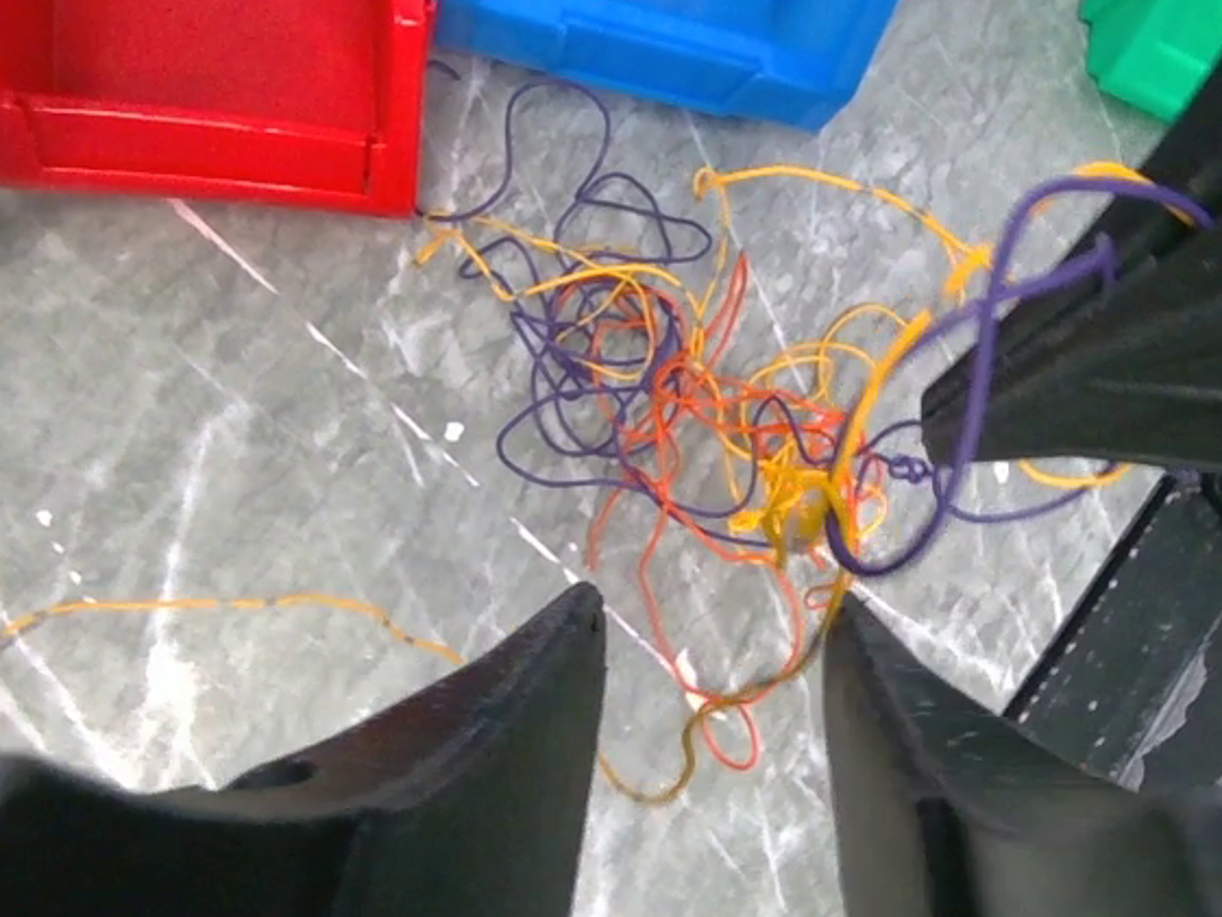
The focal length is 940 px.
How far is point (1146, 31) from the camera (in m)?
0.436
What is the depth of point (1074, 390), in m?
0.167
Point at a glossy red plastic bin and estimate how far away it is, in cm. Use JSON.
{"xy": [162, 81], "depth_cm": 31.5}
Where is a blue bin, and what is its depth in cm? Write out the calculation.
Pixel: (732, 42)
Edges: (460, 49), (874, 49)
Apparent span = 874 - 460 = 414 px
True span ≈ 15.0 cm
Distance = focal length · true span / apparent span = 940 · 15.0 / 414 = 34.1 cm
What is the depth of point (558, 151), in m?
0.370
